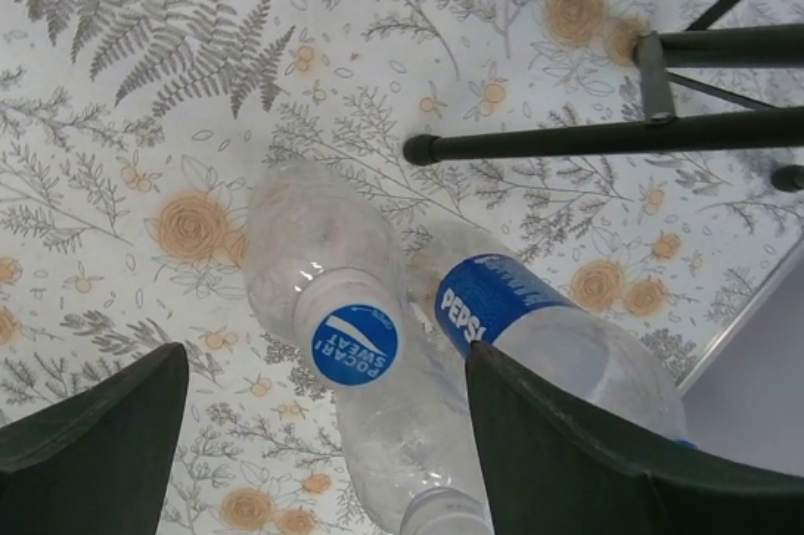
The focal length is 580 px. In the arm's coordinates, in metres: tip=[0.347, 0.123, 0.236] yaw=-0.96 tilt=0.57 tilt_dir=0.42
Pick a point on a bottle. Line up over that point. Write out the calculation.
Bottle: at (471, 285)
Going straight down, the gripper lands at: (322, 337)
Error right in the picture ~ 0.088 m
Error up in the picture ~ -0.028 m, ignoring height (the point only appears above the landing spot because of the viewpoint)
Picture right, in the arm's axes = (cos(yaw), sin(yaw)) = (cos(-0.96), sin(-0.96)) = (0.574, -0.819)
Picture up, in the arm's axes = (-sin(yaw), cos(yaw)) = (0.819, 0.574)
Move = error right * picture right + error up * picture up = 0.088 * (0.574, -0.819) + (-0.028) * (0.819, 0.574) = (0.028, -0.088) m
New position = tip + move = (0.347, 0.123) + (0.028, -0.088) = (0.375, 0.035) m
Length of the move = sqrt(0.028**2 + (-0.088)**2) = 0.092 m
Already lined up (within 0.02 m)? 0.092 >= 0.02, so no
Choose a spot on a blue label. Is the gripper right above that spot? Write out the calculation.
Blue label: at (356, 339)
Going straight down, the gripper lands at: (322, 337)
Error right in the picture ~ 0.009 m
Error up in the picture ~ 0.000 m
Picture right, in the arm's axes = (cos(yaw), sin(yaw)) = (cos(-0.96), sin(-0.96)) = (0.574, -0.819)
Picture up, in the arm's axes = (-sin(yaw), cos(yaw)) = (0.819, 0.574)
Move = error right * picture right + error up * picture up = 0.009 * (0.574, -0.819) + 0.000 * (0.819, 0.574) = (0.005, -0.007) m
New position = tip + move = (0.347, 0.123) + (0.005, -0.007) = (0.352, 0.116) m
Length of the move = sqrt(0.005**2 + (-0.007)**2) = 0.009 m
Lined up (within 0.02 m)? 0.009 < 0.02, so yes
